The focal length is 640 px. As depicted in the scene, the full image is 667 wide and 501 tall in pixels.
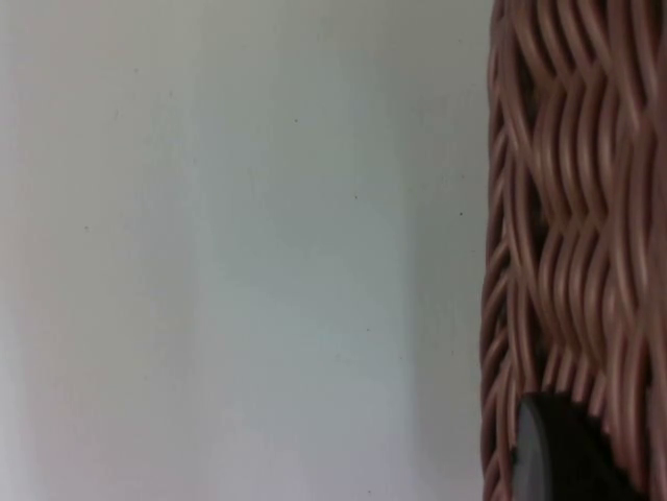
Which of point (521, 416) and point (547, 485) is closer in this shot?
point (547, 485)

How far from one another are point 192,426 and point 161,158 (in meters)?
0.104

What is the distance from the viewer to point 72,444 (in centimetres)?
23.2

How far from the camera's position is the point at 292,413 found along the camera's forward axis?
0.881 ft

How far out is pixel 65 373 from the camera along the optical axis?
0.229m

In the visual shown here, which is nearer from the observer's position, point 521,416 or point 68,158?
point 521,416

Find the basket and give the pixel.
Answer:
(568, 230)

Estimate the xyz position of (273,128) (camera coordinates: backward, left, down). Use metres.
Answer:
(-0.255, 0.026, -0.053)

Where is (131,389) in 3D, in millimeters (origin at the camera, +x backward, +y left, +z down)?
(-240, 77, 48)

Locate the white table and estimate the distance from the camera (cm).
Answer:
(229,251), 25.1 cm

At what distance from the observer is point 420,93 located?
285mm

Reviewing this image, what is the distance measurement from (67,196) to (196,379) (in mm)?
83

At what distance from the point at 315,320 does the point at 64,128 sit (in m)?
0.120

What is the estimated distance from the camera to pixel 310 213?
0.867ft

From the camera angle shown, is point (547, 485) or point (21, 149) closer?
point (547, 485)

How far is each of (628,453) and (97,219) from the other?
0.613ft

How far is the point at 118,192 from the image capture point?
233mm

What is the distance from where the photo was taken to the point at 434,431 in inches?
11.83

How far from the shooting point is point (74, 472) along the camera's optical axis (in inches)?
9.16
